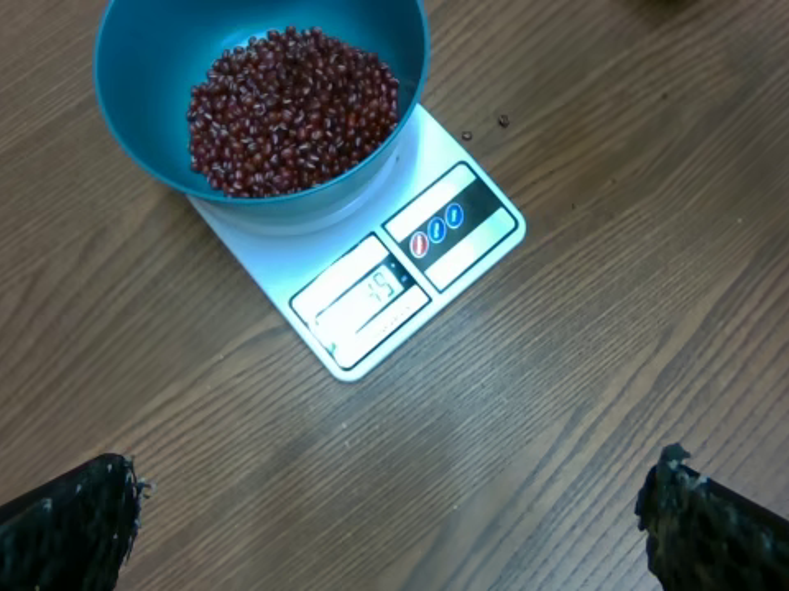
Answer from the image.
Would the hand remain short of the deep bright blue bowl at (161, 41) following a 10 centimeters forward move along its axis?
[A] No
[B] Yes

B

Operator question: how far should I jog the arm left/right and up/down to center on the deep bright blue bowl?
[A] 13.4 centimeters right and 7.0 centimeters down
[B] 13.4 centimeters left and 7.0 centimeters down
[C] 13.4 centimeters left and 7.0 centimeters up
[D] 13.4 centimeters right and 7.0 centimeters up

C

How far forward, along the gripper's axis, is the white scale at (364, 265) from the tips of the jaws?
[A] 23.1 centimeters
[B] 14.5 centimeters
[C] 58.6 centimeters
[D] 36.8 centimeters

A

Lateral offset direction of the white scale relative to the TCP: left or right?
[A] left
[B] right

A

